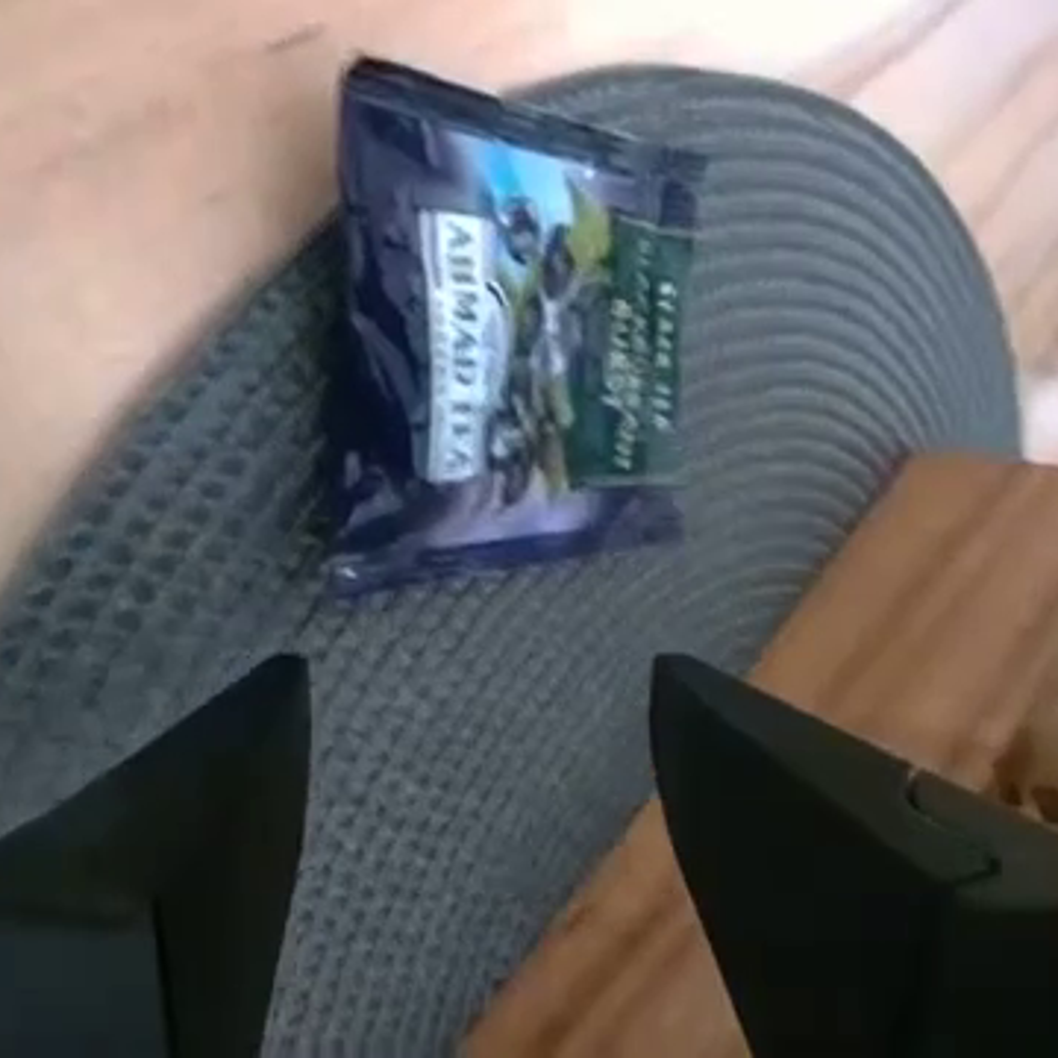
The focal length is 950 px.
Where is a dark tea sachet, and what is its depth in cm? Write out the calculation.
Location: (518, 210)
Opposite edges: (506, 566), (523, 111)
Apparent size = √((523 - 506)² + (566 - 111)²) = 455 px
Real size ≈ 6.2 cm
Distance = focal length × real size / apparent size = 950 × 6.2 / 455 = 12.9 cm
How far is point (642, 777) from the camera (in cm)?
19.0
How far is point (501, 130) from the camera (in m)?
0.12
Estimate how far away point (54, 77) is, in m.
0.09
